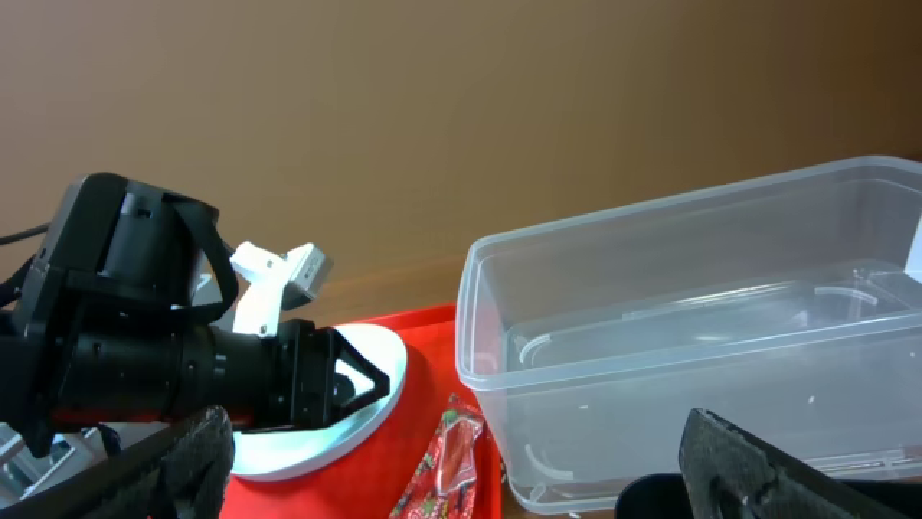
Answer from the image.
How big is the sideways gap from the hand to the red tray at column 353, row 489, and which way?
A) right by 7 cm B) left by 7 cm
B
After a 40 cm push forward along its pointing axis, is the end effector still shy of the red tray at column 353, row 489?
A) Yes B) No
B
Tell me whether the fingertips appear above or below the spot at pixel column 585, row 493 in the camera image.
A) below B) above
B
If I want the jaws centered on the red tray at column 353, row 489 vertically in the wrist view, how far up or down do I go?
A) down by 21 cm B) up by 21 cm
A
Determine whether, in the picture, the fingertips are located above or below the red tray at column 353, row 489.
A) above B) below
A
